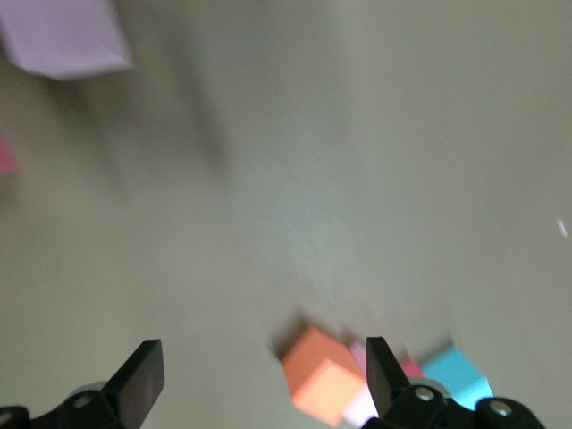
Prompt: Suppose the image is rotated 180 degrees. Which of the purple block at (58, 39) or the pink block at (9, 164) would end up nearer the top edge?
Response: the pink block

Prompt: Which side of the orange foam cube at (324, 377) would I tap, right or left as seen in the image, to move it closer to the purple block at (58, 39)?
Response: right

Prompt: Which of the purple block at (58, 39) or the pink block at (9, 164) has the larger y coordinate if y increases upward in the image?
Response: the purple block

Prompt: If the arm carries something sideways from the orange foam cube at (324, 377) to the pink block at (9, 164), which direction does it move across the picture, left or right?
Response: left

